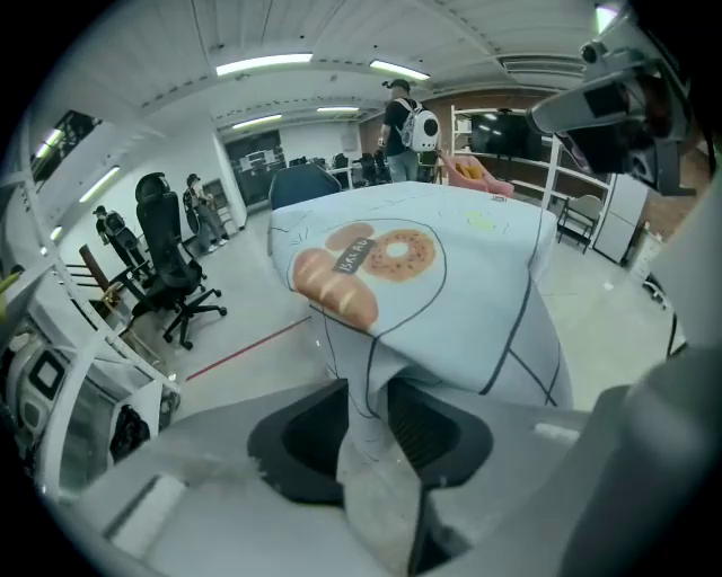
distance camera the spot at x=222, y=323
41.1 in
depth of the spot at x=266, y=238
97.0 in
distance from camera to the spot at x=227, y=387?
26.9 in
